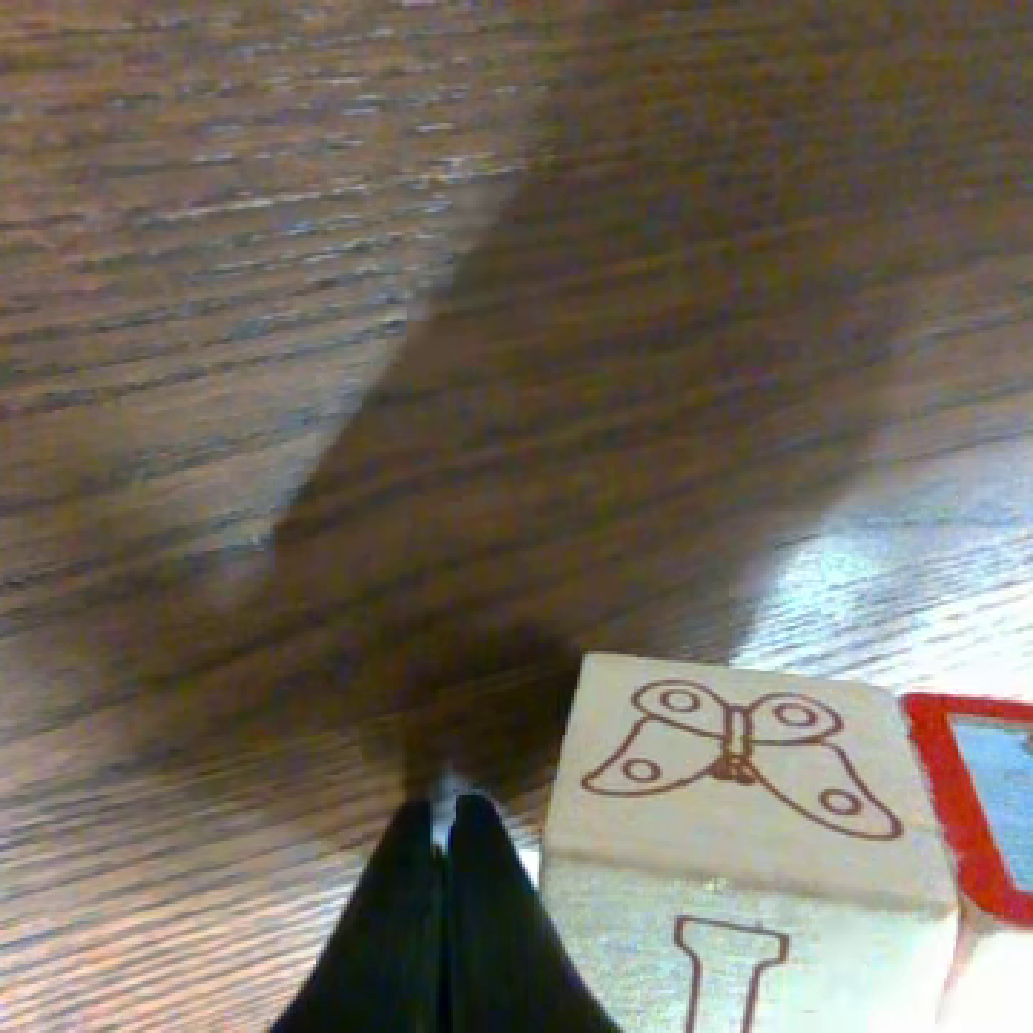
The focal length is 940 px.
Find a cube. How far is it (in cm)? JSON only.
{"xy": [750, 890], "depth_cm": 7.0}
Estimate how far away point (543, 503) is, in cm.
9.1
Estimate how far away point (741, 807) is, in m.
0.077
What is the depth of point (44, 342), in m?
0.069
